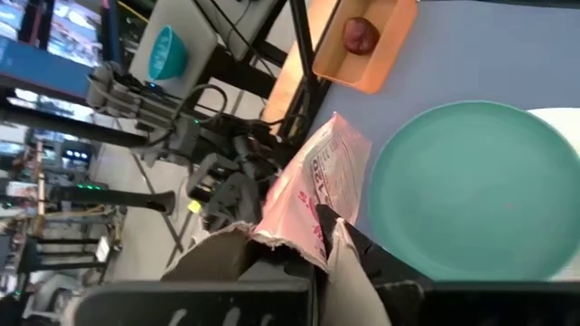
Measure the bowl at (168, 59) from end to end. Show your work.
Physical span ≈ 14.6 cm
Edge pixels: (168, 25), (168, 78)
Span in the image = 78 - 25 = 53 px
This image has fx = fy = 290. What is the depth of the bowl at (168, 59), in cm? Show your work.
Depth = focal length · physical span / span in the image = 290 · 14.6 / 53 = 79.9 cm
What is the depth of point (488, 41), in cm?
41.1
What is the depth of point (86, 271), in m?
3.850
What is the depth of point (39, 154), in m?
4.065
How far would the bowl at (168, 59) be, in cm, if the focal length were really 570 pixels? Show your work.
Depth = focal length · physical span / span in the image = 570 · 14.6 / 53 = 157.0 cm
